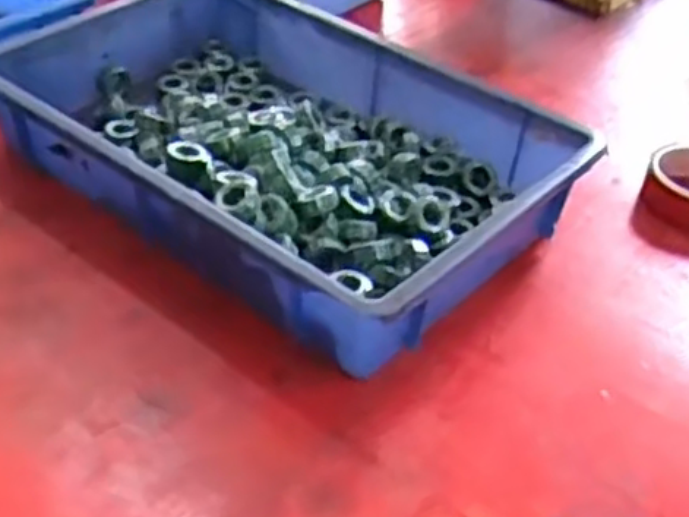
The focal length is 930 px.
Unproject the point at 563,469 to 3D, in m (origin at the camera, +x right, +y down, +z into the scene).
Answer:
(0.135, 0.130, 0.575)

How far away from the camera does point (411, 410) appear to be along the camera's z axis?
1.965 feet

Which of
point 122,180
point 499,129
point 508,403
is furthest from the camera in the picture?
point 499,129

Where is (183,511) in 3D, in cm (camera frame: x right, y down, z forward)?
(-9.2, 14.5, 52.8)

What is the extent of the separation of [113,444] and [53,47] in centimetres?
40.3

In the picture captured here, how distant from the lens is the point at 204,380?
0.605 m

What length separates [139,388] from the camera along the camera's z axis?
0.594 metres

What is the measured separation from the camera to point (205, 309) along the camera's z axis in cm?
66.8

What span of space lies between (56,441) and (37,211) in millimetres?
238

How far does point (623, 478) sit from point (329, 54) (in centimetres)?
46.8

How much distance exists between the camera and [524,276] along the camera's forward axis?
2.339ft

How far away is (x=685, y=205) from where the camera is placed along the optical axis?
78.3 cm

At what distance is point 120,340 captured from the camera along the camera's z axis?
0.629 metres

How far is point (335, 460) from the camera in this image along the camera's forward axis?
0.561 metres

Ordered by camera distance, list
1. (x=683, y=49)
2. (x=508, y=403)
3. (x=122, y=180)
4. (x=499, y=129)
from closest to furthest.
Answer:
(x=508, y=403) < (x=122, y=180) < (x=499, y=129) < (x=683, y=49)

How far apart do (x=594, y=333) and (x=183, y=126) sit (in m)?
0.355

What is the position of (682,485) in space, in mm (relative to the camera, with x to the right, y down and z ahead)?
(204, 137, 565)

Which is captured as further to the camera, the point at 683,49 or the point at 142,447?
the point at 683,49

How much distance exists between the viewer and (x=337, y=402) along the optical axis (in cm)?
59.6

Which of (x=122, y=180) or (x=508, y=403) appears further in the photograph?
(x=122, y=180)

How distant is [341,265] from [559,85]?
425 millimetres

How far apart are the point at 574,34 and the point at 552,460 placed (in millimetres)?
630

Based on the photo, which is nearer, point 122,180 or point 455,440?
point 455,440
